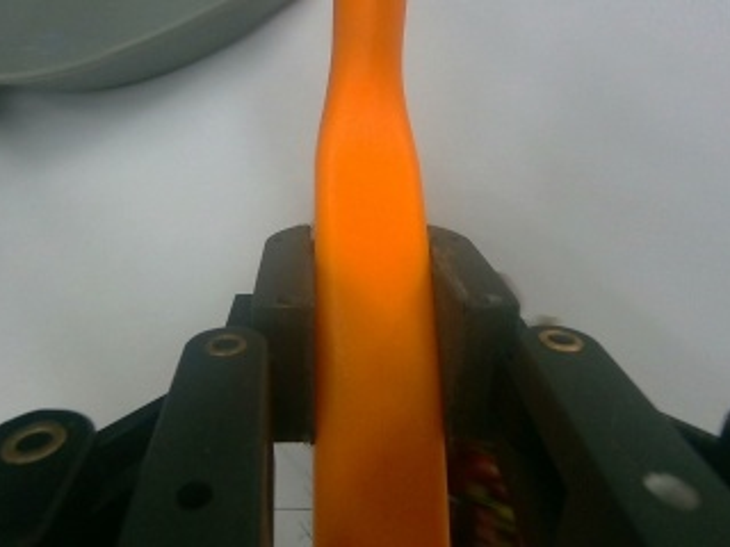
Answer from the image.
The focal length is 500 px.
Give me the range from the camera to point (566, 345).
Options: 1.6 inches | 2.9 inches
2.9 inches
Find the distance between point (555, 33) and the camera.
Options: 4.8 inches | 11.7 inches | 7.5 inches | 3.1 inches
7.5 inches
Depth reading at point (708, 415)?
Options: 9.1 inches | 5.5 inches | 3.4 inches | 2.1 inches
5.5 inches
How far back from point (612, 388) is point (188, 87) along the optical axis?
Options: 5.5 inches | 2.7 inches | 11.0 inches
5.5 inches
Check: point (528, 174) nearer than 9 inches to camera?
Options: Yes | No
Yes
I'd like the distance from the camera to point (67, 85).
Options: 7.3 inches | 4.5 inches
7.3 inches
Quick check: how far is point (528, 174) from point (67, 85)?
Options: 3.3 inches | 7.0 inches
7.0 inches
